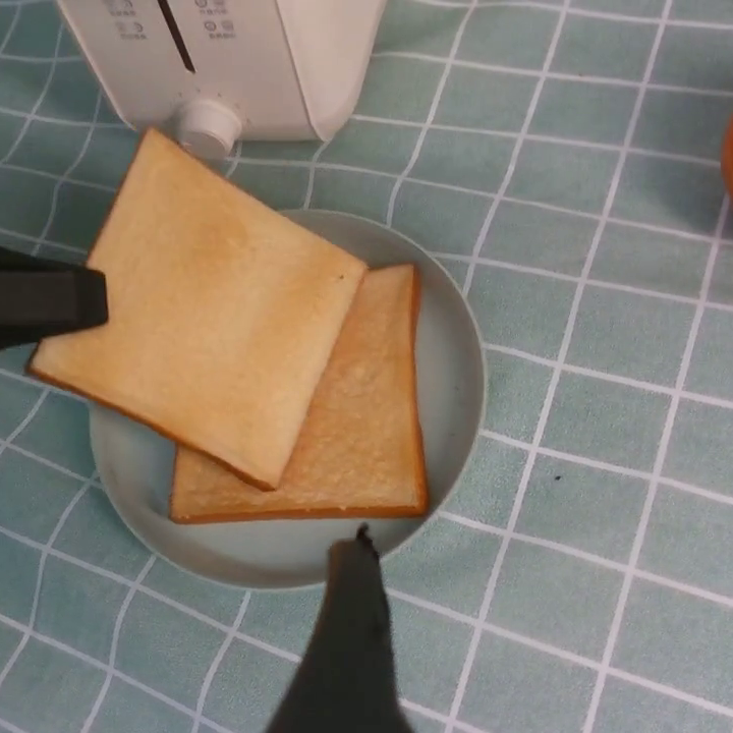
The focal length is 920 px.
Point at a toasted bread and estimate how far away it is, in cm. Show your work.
Pixel: (229, 283)
Edges: (90, 251), (325, 367)
Span in the image = √((325 - 90)² + (367 - 251)²) = 262 px
True span ≈ 11.6 cm
Depth = focal length · true span / span in the image = 920 · 11.6 / 262 = 40.7 cm
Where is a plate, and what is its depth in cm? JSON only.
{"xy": [265, 556], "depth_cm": 41.6}
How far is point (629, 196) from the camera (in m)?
0.434
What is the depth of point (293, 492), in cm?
40.6
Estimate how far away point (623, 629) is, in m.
0.362
